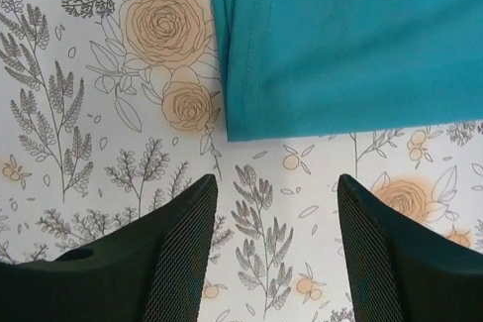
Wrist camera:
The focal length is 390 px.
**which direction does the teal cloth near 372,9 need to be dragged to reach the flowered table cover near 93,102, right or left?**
Left.

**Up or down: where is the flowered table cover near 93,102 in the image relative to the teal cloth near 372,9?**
Down.

